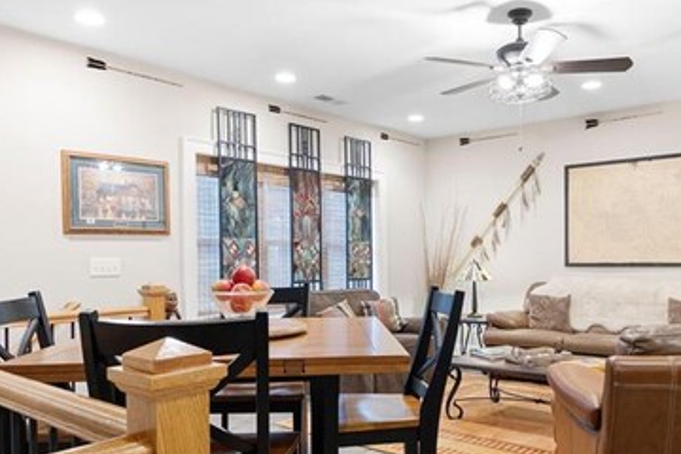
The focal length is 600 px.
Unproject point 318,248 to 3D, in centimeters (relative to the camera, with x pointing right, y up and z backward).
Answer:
(-20, -22, -589)

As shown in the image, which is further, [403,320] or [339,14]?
[403,320]

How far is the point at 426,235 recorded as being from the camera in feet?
23.4

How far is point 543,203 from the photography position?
631cm

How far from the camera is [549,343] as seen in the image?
5090 millimetres

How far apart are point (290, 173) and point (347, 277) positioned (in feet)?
4.17

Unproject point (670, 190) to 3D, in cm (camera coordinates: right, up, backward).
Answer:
(310, 34, -546)

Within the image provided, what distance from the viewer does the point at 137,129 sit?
4.56 meters

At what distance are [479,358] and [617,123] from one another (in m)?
3.03

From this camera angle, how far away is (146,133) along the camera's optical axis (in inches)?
182

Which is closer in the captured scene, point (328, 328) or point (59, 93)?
point (328, 328)

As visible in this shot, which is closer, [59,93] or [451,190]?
[59,93]

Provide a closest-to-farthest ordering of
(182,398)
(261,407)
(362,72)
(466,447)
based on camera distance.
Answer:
(182,398)
(261,407)
(466,447)
(362,72)

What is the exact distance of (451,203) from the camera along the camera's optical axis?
7.07m

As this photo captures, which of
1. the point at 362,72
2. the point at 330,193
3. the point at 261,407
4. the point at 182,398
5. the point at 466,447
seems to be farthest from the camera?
the point at 330,193

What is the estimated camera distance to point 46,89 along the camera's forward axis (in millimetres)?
4097

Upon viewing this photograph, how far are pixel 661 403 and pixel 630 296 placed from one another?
12.2ft

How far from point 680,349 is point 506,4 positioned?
2.23 metres

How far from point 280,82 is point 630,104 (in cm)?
332

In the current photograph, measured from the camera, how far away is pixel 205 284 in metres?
4.98

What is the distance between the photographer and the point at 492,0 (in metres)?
3.42

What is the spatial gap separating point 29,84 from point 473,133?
455 cm

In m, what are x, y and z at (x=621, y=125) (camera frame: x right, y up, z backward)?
(2.76, 0.99, -5.78)
